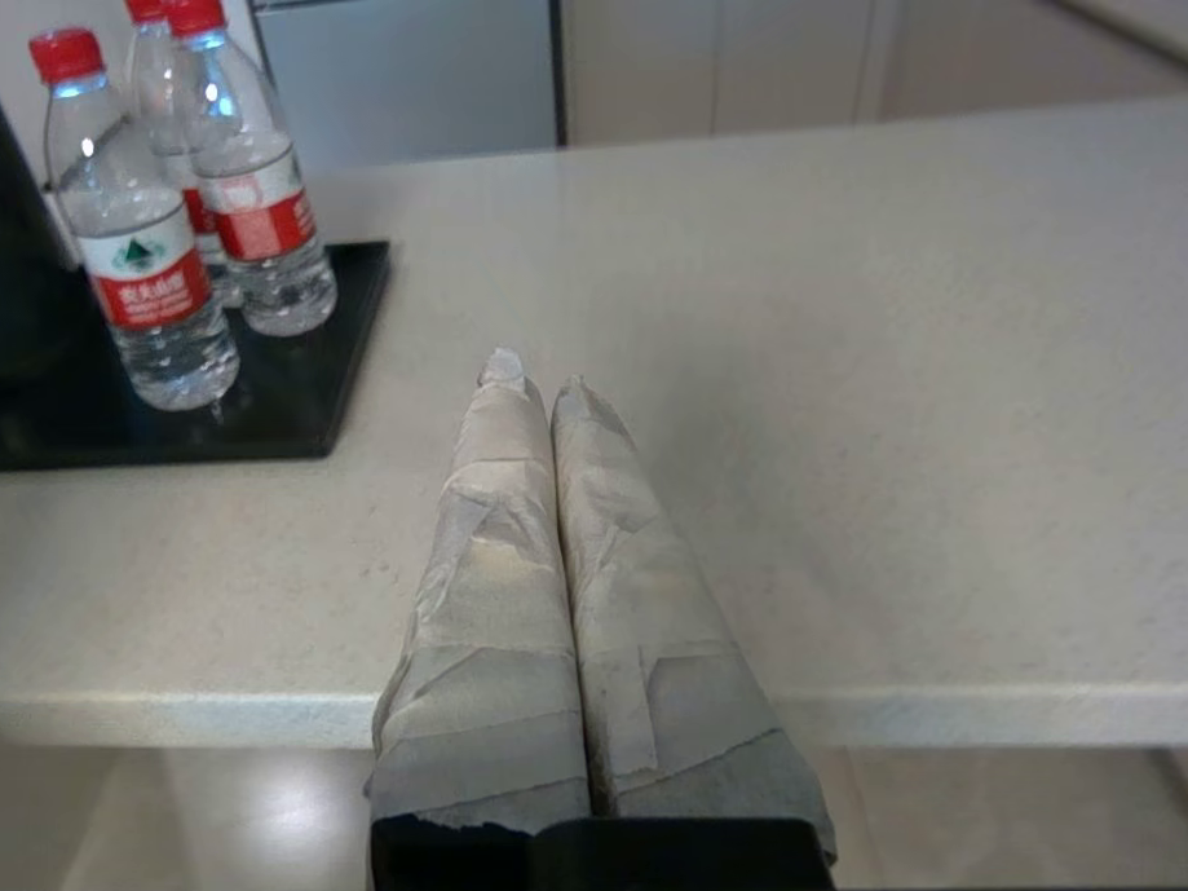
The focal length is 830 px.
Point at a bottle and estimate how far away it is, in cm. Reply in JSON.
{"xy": [256, 202], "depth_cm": 49.1}
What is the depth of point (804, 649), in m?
0.33
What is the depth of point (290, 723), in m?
0.34
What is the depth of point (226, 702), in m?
0.34
